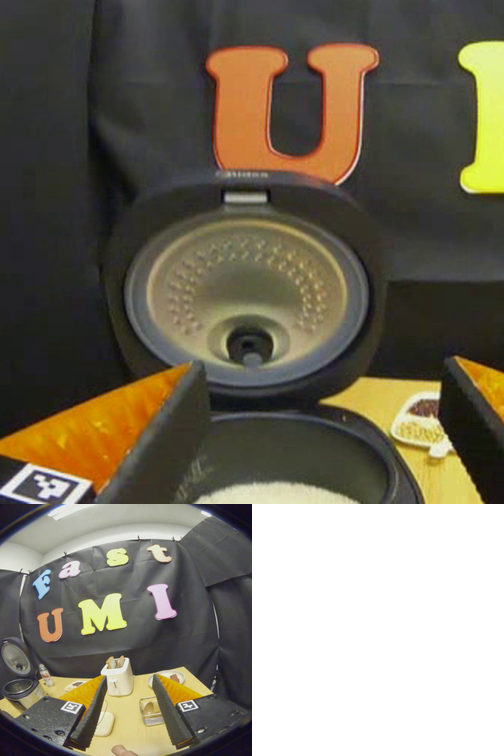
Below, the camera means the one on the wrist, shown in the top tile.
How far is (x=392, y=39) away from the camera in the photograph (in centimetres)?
73.3

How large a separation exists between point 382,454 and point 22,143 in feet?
2.549

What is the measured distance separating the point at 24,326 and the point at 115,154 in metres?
0.409

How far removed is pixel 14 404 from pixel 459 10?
3.773 ft

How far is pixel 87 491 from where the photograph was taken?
0.083 meters

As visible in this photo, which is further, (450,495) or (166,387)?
(450,495)

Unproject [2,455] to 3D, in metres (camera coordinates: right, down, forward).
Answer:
(-0.057, 0.054, 0.092)

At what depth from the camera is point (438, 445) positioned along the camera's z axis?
1.834 ft

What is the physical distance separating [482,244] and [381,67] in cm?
38.2

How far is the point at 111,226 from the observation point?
0.970m

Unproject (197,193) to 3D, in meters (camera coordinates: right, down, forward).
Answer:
(-0.038, -0.044, 0.334)

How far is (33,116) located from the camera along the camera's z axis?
0.807m

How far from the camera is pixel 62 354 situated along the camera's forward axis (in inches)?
35.88

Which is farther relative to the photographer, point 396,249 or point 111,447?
point 396,249

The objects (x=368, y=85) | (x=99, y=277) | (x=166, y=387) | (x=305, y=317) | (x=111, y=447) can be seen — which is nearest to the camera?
(x=111, y=447)

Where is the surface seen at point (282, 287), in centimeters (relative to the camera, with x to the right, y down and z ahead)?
(2.3, 3.3, 39.3)

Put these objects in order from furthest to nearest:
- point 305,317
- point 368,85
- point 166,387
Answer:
point 368,85
point 305,317
point 166,387

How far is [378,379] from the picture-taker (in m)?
0.782

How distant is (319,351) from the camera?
1.360 ft

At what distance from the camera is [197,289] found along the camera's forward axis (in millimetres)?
392

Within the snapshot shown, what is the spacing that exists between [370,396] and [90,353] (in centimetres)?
55.3

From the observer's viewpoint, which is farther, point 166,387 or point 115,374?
point 115,374

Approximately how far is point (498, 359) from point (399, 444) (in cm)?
29.3
